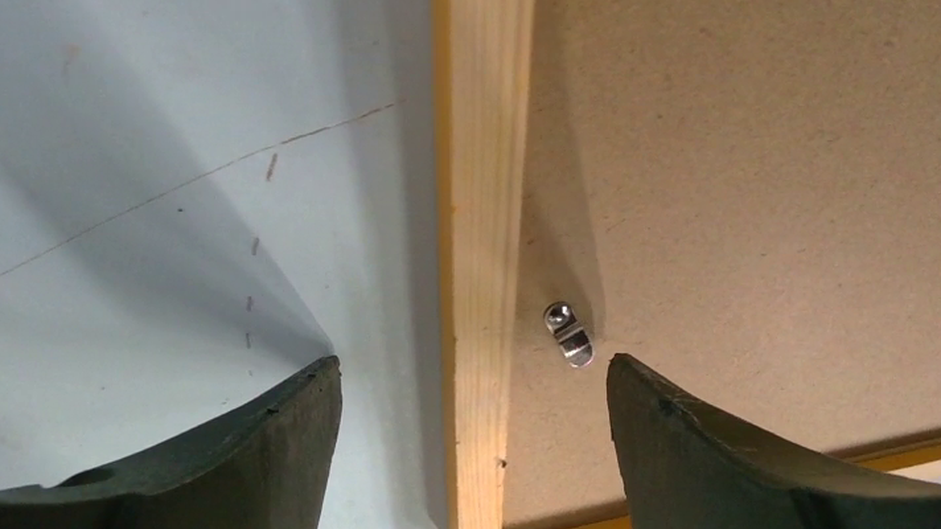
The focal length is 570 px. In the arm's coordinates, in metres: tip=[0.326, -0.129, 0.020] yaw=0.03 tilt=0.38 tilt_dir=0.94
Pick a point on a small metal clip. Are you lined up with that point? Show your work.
Small metal clip: pixel (568, 337)
Going straight down, the gripper lands at: (471, 369)
Gap right in the image: about 0.028 m
Gap up in the image: about 0.003 m
Image right, in the arm's axes = (cos(yaw), sin(yaw)) = (cos(0.03), sin(0.03)) = (1.000, 0.030)
Image up, in the arm's axes = (-sin(yaw), cos(yaw)) = (-0.030, 1.000)
Move = gap right * image right + gap up * image up = 0.028 * (1.000, 0.030) + 0.003 * (-0.030, 1.000) = (0.028, 0.004) m
Goal = tip + move = (0.326, -0.129) + (0.028, 0.004) = (0.354, -0.125) m
Distance to move = sqrt(0.028^2 + 0.004^2) = 0.028 m
Lined up (within 0.02 m)? 0.028 >= 0.02, so no
